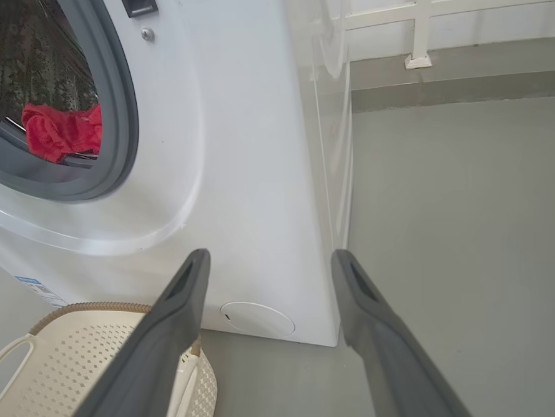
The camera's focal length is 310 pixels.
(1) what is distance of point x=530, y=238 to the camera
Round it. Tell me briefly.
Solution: From where the picture was taken, point x=530, y=238 is about 50 centimetres away.
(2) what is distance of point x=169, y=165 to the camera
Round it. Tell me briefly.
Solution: From where the picture was taken, point x=169, y=165 is about 26 centimetres away.
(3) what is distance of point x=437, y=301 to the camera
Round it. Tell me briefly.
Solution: From where the picture was taken, point x=437, y=301 is about 45 centimetres away.
